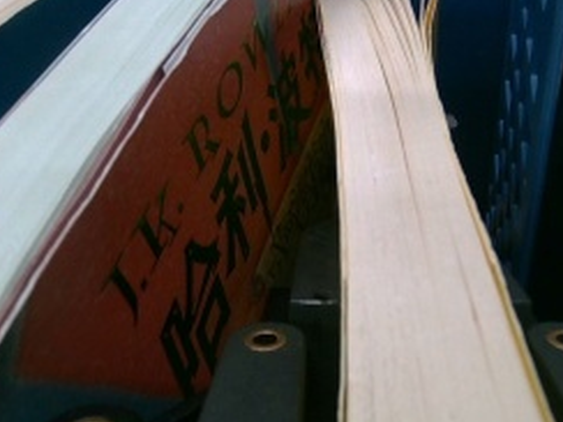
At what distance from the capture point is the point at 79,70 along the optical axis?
0.076m

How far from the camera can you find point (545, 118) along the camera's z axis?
0.097 meters

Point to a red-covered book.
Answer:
(190, 229)

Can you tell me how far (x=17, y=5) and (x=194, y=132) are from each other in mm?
50

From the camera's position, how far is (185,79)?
0.079 m

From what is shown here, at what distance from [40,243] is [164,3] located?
0.051 meters

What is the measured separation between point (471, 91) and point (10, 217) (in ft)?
0.626

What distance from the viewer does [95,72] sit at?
7.5 centimetres

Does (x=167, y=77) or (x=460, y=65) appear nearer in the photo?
(x=167, y=77)

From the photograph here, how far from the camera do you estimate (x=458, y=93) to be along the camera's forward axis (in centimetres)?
20.8

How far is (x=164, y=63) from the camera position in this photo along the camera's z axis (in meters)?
0.076

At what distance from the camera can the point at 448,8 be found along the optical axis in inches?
7.28

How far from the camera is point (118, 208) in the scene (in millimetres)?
65

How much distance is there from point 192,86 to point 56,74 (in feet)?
0.062

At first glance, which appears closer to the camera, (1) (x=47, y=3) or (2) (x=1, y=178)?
(2) (x=1, y=178)

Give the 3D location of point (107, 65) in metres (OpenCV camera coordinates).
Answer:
(-0.025, -0.021, 0.076)

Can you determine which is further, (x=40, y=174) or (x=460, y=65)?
(x=460, y=65)

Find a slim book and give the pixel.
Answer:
(421, 298)

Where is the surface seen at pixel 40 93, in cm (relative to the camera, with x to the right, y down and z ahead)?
(-3.2, -1.6, 7.3)
